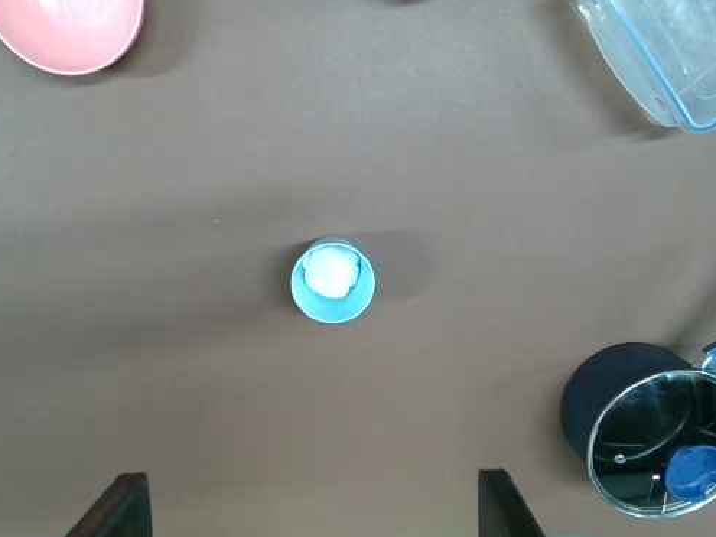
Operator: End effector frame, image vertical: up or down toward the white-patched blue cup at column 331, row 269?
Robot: Needs to go up.
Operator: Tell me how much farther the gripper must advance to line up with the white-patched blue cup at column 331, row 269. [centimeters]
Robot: 41.6 cm more.
